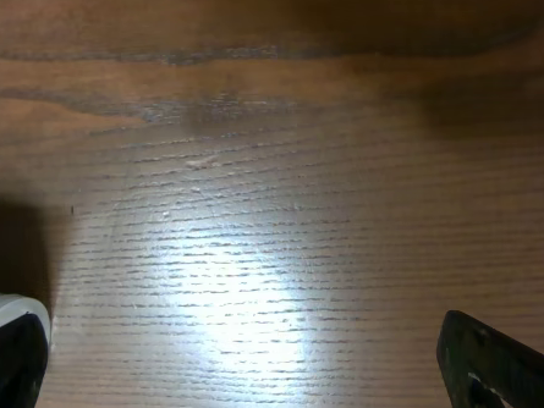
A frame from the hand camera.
Ranking pixel (369, 315) and pixel (130, 120) by depth, the farther comes out as pixel (369, 315).
The depth of pixel (168, 193) is 16.0 cm.
In this image, the depth of pixel (273, 27) is roughly 14.0 cm.
Pixel (525, 132) sits 15.0 cm from the camera.
